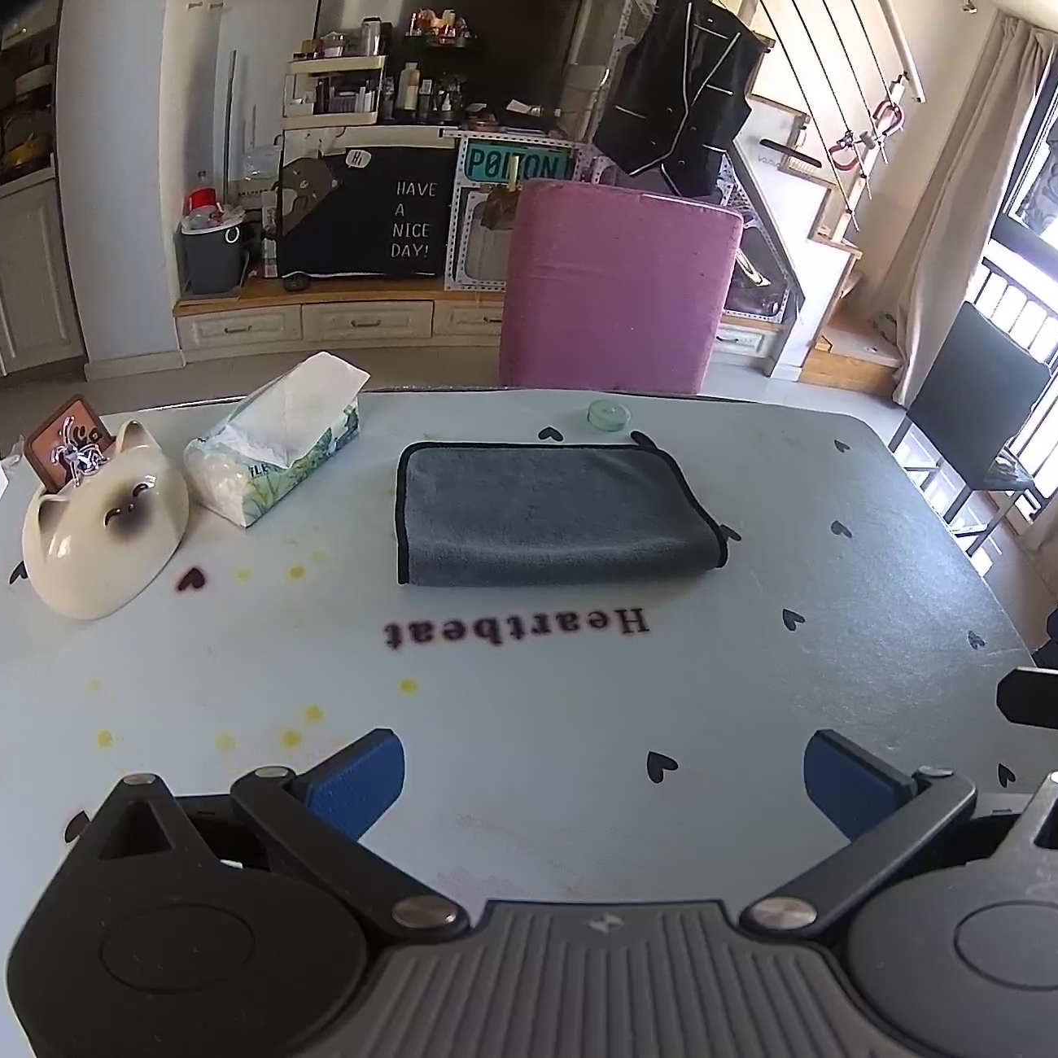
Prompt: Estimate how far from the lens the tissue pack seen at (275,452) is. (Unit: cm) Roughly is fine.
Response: 48 cm or so.

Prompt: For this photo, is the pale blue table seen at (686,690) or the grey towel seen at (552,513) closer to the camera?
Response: The pale blue table is the nearer one.

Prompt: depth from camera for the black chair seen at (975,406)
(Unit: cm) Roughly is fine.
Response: That's 152 cm.

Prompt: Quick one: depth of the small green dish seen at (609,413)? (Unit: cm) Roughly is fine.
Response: Close to 69 cm.

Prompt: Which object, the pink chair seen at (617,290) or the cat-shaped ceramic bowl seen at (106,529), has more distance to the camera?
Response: The more distant is the pink chair.

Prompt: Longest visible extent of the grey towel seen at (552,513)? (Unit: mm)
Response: Around 296 mm long.

